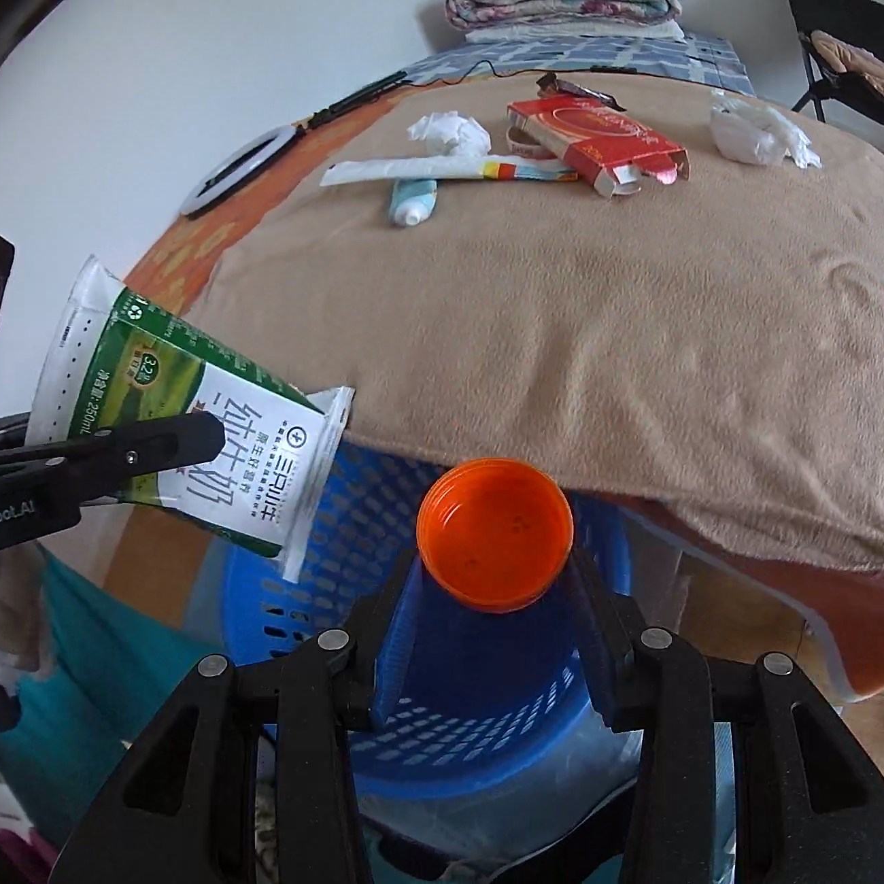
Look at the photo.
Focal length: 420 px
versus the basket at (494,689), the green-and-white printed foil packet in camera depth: closer
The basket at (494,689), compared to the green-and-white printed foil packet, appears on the right side in the image.
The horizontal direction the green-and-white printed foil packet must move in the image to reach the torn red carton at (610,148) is right.
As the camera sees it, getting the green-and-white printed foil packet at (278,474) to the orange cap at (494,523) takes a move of 87 millimeters right, 14 millimeters down and 18 millimeters back.
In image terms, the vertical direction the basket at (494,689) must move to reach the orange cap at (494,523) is up.
